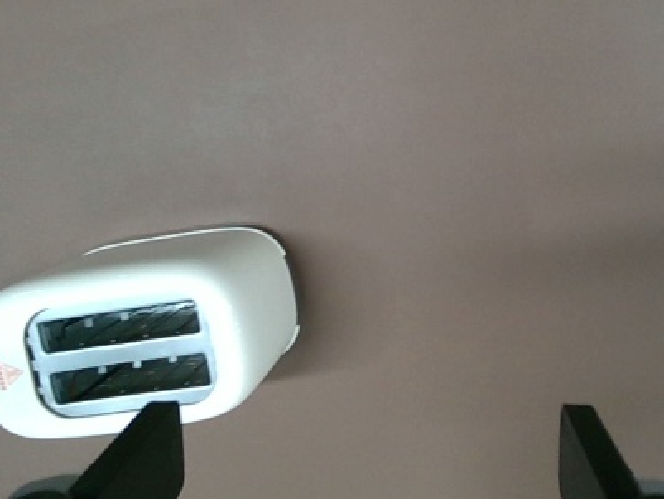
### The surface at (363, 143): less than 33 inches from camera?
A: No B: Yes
B

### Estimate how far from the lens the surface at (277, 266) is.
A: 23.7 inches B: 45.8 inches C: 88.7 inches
A

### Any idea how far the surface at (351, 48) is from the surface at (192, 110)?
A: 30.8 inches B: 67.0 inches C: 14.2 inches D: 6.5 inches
D

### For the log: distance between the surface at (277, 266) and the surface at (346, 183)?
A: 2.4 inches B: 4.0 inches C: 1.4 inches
B

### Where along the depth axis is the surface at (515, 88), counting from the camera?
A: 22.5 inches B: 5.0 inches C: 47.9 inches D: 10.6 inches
A

